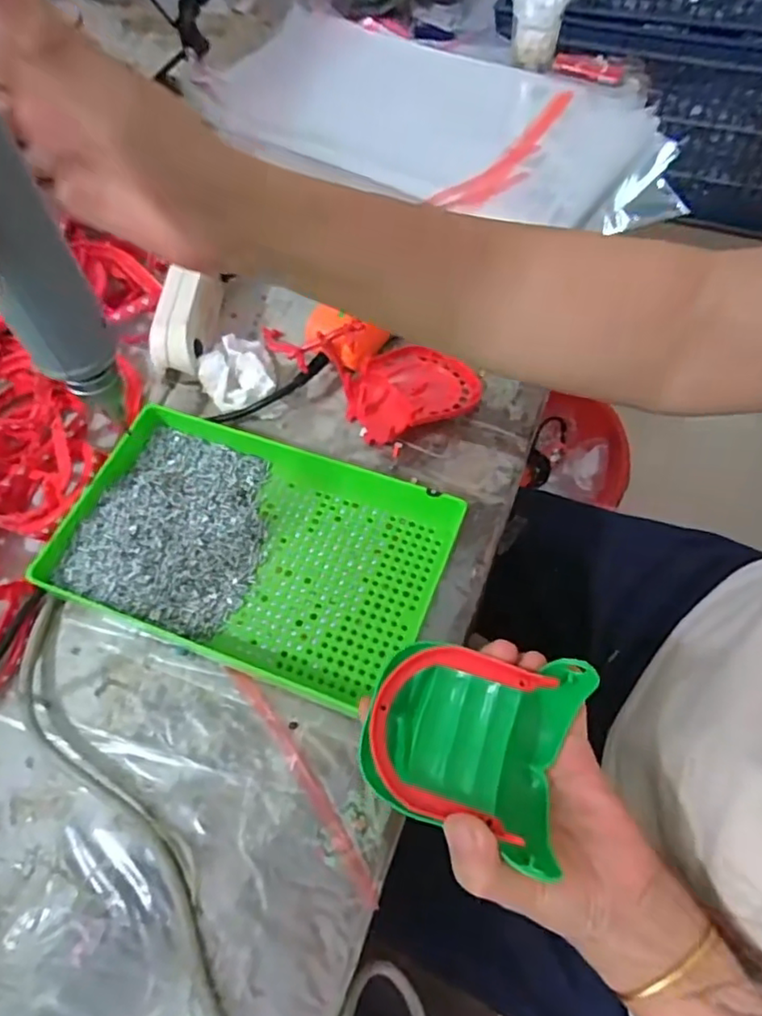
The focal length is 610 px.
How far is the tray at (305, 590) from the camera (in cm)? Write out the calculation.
Endpoints: (87, 485), (424, 621)
Physical size ≈ 24.1 cm
Apparent size = √((424 − 87)² + (621 − 485)²) = 363 px
Depth = focal length × physical size / apparent size = 610 × 24.1 / 363 = 40.5 cm
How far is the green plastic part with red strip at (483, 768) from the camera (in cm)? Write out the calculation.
Endpoints: (574, 659), (531, 879)
Physical size ≈ 11.0 cm
Apparent size = √((574 − 531)² + (879 − 659)²) = 224 px
Depth = focal length × physical size / apparent size = 610 × 11.0 / 224 = 30.0 cm
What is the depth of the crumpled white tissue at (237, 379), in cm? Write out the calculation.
Endpoints: (202, 391), (269, 353)
Physical size ≈ 6.0 cm
Apparent size = √((269 − 202)² + (391 − 353)²) = 77 px
Depth = focal length × physical size / apparent size = 610 × 6.0 / 77 = 47.5 cm
